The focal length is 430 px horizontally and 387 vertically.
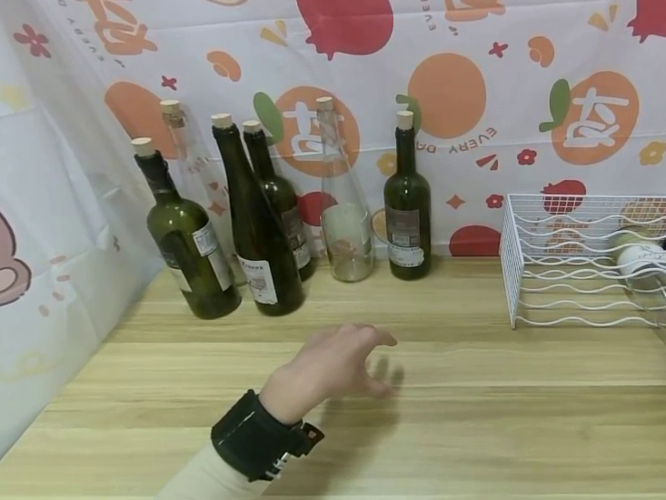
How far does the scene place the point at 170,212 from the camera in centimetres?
61.5

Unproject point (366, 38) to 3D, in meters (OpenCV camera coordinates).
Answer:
(0.040, -0.292, 0.529)

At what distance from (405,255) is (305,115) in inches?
11.04

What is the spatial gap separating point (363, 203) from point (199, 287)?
0.933ft

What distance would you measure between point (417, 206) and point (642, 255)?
14.57 inches

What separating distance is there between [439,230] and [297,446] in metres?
0.463

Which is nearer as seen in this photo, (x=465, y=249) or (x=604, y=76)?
(x=604, y=76)

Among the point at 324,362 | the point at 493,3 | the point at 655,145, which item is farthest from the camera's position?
the point at 655,145

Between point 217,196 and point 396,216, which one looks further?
point 217,196

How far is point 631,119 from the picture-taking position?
551 millimetres

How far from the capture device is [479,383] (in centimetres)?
55.6

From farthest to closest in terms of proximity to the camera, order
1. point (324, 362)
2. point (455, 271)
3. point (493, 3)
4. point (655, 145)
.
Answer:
1. point (455, 271)
2. point (655, 145)
3. point (493, 3)
4. point (324, 362)

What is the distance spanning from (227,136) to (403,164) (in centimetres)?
23.7

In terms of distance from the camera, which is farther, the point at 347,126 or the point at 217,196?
the point at 217,196

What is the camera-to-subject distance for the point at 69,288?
24.56 inches

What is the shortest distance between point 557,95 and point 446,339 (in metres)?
0.420

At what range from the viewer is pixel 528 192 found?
661 millimetres

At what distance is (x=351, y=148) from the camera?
2.118 ft

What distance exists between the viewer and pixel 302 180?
686 millimetres

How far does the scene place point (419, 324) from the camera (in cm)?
65.2

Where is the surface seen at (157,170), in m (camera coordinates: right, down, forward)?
(-0.209, -0.108, 0.579)

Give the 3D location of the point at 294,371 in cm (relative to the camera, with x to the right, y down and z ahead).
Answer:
(-3.4, 12.6, 42.2)

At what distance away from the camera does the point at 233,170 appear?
573 mm
